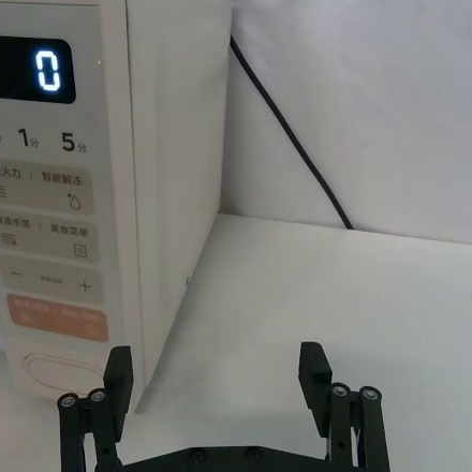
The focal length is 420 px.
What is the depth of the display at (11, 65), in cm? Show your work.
Physical span ≈ 2.4 cm
Endpoints: (10, 98), (13, 37)
Apparent span = sqrt((13 - 10)^2 + (98 - 37)^2) = 61 px
Depth = focal length * physical span / apparent span = 420 * 2.4 / 61 = 16.5 cm
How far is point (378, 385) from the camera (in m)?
0.305
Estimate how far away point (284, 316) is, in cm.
36.7
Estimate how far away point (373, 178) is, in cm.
46.1
